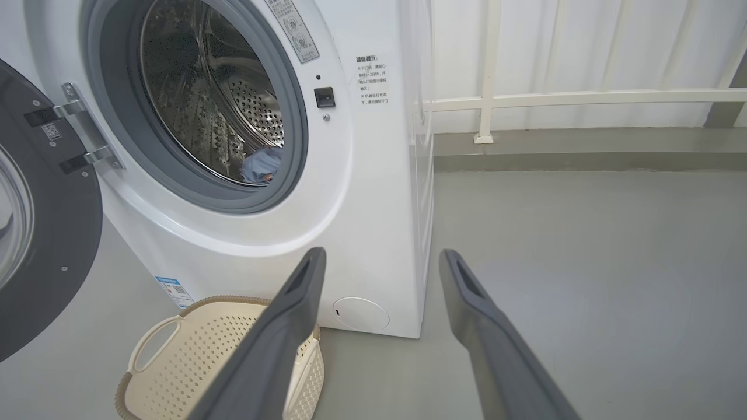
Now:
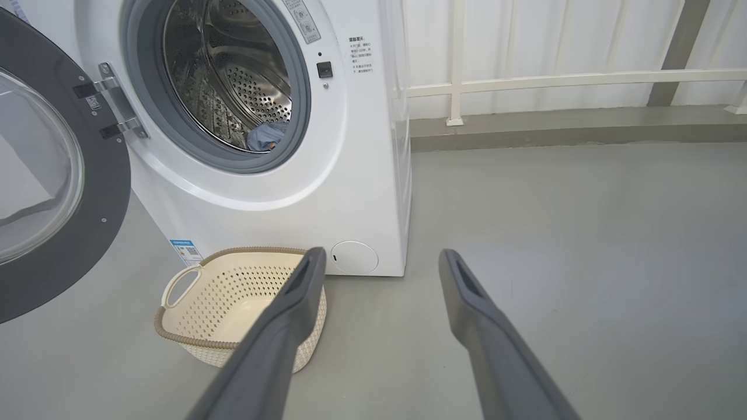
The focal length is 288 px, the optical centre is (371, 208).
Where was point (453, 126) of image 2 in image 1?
[482, 144]
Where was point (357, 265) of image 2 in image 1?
[364, 323]
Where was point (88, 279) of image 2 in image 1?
[77, 306]
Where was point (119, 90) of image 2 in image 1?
[86, 115]
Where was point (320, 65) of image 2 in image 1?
[318, 91]
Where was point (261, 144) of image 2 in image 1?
[257, 176]
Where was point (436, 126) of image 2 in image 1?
[462, 143]
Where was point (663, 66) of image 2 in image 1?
[730, 84]
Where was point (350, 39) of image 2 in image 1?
[358, 60]
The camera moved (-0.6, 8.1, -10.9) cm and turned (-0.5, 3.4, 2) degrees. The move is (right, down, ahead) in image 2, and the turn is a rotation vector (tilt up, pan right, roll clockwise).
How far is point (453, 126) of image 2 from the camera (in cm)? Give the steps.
In image 1: (482, 144)
Lens distortion: small
With the camera's turn undone = (482, 144) rotated by (0.5, -3.4, -2) degrees = (461, 139)
Disparity in y = 139 - 126 = 13 px
Pixels from centre = 139 - 208 = -69 px
Depth = (focal length × move down - pixels from centre × move ahead) / disparity = (288 × 8.1 - (-69) × (-10.9)) / 13 = (2332.8 - 752.1) / 13 = 1580.7 / 13 = 121.6 cm
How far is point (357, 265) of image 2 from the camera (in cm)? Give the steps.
In image 1: (364, 323)
Lens distortion: small
With the camera's turn undone = (364, 323) rotated by (0.5, -3.4, -2) degrees = (351, 321)
Disparity in y = 321 - 265 = 56 px
Pixels from centre = 321 - 208 = 113 px
Depth = (focal length × move down - pixels from centre × move ahead) / disparity = (288 × 8.1 - 113 × (-10.9)) / 56 = (2332.8 - (-1231.7)) / 56 = 3564.5 / 56 = 63.7 cm
